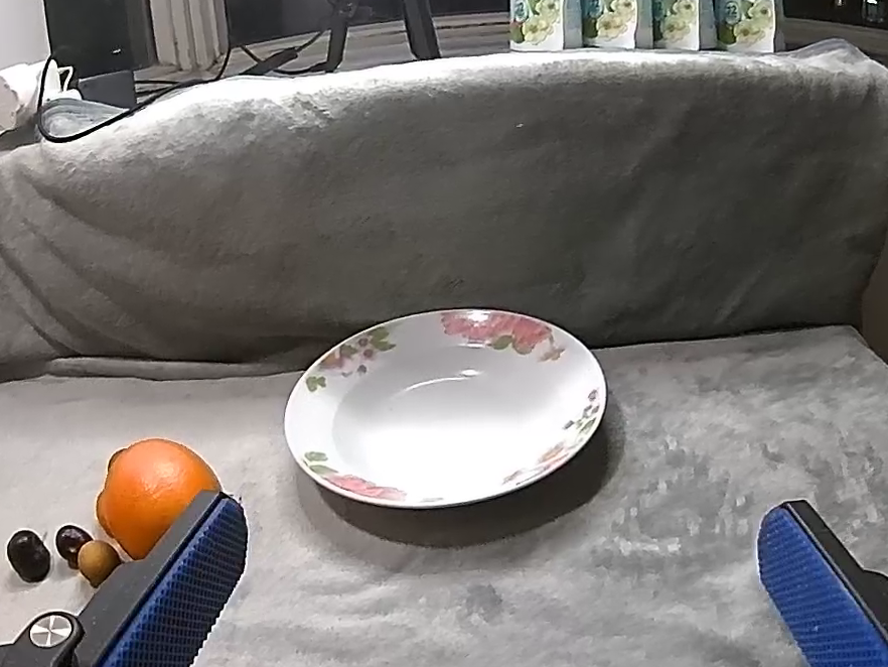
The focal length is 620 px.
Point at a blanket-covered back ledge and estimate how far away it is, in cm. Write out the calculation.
Position in the image: (394, 193)
Endpoints: (395, 65), (407, 313)
Size in the image = sqrt((407 - 395)^2 + (313 - 65)^2) = 248 px
Actual size: about 16.0 cm
Distance = focal length * actual size / size in the image = 620 * 16.0 / 248 = 40.0 cm
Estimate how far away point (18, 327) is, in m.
0.418
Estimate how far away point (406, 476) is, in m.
0.318
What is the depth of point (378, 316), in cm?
41.0
